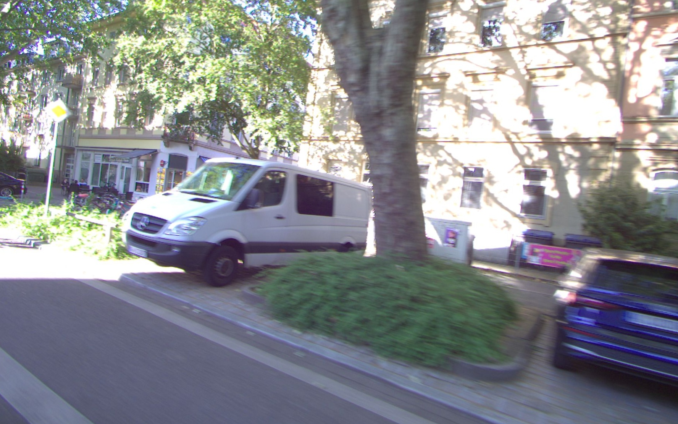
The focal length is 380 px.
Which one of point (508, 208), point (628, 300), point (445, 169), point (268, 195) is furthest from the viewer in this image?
point (445, 169)

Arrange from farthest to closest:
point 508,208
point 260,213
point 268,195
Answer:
1. point 508,208
2. point 268,195
3. point 260,213

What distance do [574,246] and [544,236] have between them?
0.97 meters

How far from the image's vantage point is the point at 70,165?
36917 mm

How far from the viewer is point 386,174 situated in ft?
18.1

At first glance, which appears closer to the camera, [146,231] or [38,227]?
[146,231]

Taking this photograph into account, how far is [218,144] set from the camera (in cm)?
2620

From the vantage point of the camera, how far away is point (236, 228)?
6429mm

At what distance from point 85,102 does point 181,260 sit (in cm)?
3785

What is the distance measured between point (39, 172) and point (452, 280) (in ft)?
133

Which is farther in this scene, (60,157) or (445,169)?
(60,157)

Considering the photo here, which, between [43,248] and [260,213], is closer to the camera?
[260,213]

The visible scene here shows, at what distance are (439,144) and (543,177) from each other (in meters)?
4.48

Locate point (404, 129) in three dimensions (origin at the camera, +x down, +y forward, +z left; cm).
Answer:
(-113, 533, -93)

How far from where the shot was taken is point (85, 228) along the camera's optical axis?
849 centimetres

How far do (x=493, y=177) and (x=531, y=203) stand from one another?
1.76 metres

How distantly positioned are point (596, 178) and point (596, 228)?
3.28 metres

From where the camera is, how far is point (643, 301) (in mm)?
3572

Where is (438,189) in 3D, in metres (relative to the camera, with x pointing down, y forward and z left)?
(-0.97, 16.83, -4.48)

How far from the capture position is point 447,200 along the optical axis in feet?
54.5

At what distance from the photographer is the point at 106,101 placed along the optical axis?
109 feet

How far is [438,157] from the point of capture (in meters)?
16.9

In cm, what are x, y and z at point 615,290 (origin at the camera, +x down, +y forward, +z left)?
(78, 382, -285)
